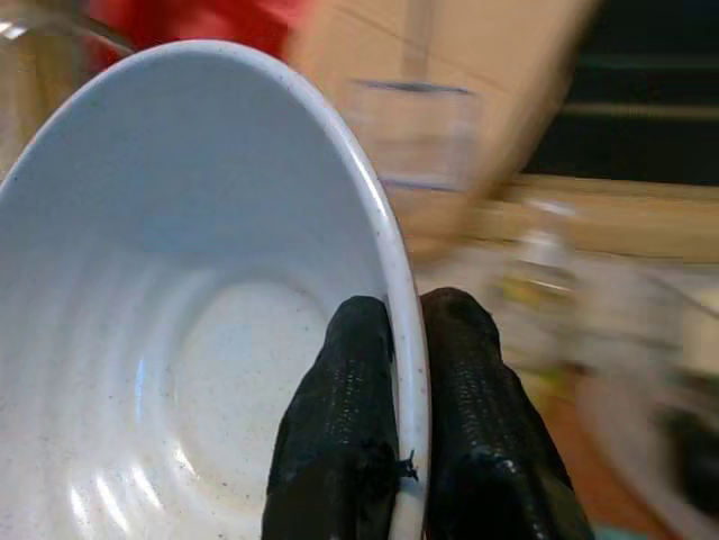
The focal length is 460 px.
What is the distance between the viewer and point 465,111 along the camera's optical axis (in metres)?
0.465

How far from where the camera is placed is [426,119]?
47.7 cm

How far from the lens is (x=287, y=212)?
122 mm

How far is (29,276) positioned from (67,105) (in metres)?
0.061

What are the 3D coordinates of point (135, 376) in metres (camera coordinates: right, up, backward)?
(-0.078, -0.039, -0.158)

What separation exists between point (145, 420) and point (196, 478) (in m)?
0.029

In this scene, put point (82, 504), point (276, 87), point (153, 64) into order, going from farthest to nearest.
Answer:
point (82, 504)
point (153, 64)
point (276, 87)

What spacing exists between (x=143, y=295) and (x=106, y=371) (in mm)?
30

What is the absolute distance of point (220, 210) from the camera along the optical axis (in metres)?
0.140

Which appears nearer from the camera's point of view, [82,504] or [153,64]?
[153,64]

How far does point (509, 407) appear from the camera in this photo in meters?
0.061

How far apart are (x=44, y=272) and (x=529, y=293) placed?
356 mm

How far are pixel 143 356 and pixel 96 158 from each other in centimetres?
6.8

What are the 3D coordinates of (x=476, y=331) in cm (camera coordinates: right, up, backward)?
(2.0, -1.1, -7.5)

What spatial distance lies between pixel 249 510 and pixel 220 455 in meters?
0.020

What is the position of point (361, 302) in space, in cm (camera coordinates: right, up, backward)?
(0.1, -0.7, -8.2)

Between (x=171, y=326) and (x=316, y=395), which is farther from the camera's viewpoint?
(x=171, y=326)

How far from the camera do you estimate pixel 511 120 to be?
0.488 metres

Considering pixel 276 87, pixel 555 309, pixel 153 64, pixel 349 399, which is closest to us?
pixel 349 399

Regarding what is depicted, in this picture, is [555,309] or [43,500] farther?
[555,309]

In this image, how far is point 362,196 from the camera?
0.235 ft

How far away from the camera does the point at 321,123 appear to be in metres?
0.081

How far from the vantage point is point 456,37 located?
489 mm
